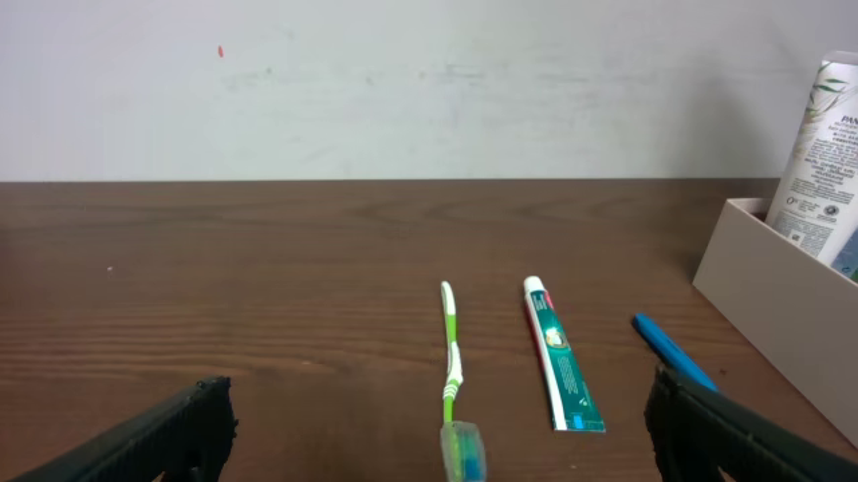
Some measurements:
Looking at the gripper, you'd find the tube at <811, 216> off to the right in this shot.
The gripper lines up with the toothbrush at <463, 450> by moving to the right.
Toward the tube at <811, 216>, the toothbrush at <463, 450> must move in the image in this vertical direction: up.
